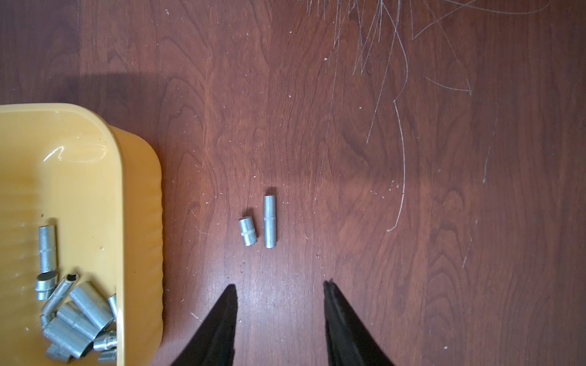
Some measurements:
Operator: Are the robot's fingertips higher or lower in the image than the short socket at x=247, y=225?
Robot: Lower
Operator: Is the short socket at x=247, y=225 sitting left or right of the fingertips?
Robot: left
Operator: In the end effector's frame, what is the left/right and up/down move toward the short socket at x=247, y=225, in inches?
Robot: left by 1.4, down by 1.3
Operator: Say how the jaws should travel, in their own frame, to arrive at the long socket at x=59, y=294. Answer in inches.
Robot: left by 9.1, down by 4.1, forward by 3.0
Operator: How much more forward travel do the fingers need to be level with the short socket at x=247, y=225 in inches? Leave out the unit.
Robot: 3.6
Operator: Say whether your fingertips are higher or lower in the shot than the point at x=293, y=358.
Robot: Higher
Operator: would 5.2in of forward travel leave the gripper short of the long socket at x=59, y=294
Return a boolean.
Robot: False
